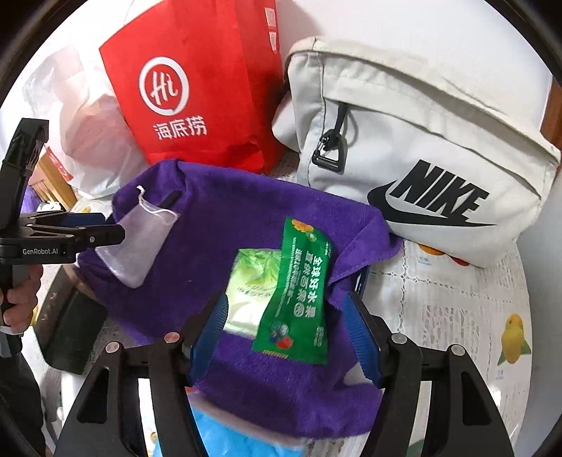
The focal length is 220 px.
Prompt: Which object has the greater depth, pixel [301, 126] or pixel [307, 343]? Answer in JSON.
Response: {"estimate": "pixel [301, 126]"}

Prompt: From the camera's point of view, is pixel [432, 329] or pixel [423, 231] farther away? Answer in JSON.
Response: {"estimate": "pixel [423, 231]"}

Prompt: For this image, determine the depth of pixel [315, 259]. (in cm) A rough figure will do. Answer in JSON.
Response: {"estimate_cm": 19}

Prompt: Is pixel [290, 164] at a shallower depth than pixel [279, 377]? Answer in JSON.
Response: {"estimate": false}

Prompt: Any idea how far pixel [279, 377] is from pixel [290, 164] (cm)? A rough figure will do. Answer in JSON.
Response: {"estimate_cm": 27}

